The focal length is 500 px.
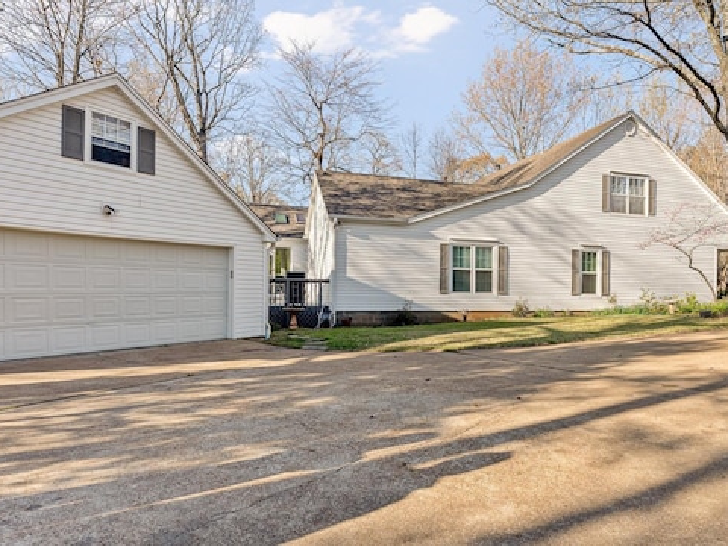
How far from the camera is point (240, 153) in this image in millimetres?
32736

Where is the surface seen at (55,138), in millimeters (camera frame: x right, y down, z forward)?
(-5530, -2406, 9007)

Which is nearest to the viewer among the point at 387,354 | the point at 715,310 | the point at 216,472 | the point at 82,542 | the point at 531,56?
the point at 82,542

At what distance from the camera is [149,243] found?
10.4 meters

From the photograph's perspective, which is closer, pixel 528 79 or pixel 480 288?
pixel 480 288

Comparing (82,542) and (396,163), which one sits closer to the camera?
(82,542)

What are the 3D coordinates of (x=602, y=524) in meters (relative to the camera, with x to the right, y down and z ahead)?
(1.26, 1.32, 2.62)

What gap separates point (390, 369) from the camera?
287 inches

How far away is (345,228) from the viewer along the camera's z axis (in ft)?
47.3

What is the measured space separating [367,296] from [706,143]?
22.6 metres

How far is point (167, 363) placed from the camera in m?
8.29

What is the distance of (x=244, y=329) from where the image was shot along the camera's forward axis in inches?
466

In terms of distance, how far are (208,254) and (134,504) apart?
29.3 ft

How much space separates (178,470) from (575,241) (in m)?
15.7

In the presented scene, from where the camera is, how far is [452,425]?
14.4 ft

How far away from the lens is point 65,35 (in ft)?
63.4

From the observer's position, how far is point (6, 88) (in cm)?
2015

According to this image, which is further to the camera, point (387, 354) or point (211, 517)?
point (387, 354)

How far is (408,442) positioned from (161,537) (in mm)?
1989

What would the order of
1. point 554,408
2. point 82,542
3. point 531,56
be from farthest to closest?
1. point 531,56
2. point 554,408
3. point 82,542

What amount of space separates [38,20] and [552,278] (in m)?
20.9

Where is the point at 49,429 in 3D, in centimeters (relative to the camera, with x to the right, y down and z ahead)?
(-281, 140, 449)

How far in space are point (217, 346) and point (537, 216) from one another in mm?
11024
